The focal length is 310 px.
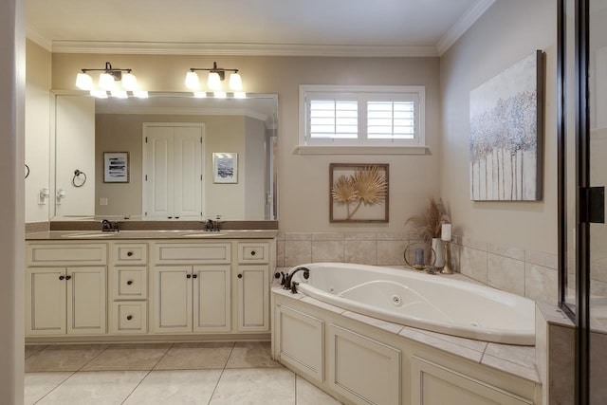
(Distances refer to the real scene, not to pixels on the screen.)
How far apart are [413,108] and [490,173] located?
44.1 inches

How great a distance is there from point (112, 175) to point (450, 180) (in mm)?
3181

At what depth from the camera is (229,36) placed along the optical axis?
274 centimetres

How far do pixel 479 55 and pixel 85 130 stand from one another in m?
3.52

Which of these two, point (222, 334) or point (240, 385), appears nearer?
point (240, 385)

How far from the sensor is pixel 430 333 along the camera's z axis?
1.49 metres

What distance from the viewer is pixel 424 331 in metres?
1.51

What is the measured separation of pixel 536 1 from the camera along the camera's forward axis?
177cm

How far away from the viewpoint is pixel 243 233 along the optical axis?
2.68m

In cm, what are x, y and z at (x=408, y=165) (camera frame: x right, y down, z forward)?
(102, -36, 296)

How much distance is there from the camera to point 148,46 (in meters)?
2.85

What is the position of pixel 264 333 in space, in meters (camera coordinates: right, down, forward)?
(-0.33, 1.10, 2.57)

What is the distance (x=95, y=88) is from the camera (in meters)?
2.93

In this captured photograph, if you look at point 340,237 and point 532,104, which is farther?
point 340,237

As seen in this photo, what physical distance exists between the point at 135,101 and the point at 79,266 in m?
1.58

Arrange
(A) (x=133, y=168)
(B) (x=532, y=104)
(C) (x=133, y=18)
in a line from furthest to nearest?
(A) (x=133, y=168) > (C) (x=133, y=18) > (B) (x=532, y=104)

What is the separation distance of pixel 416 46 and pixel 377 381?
282 centimetres

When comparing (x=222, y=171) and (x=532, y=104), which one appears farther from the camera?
(x=222, y=171)

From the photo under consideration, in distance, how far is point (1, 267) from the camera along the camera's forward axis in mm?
455

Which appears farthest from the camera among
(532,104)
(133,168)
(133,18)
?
(133,168)

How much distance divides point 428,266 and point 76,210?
3325mm

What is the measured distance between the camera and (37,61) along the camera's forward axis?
2.72 meters

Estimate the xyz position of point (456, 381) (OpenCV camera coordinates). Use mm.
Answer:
(660, 772, 1313)
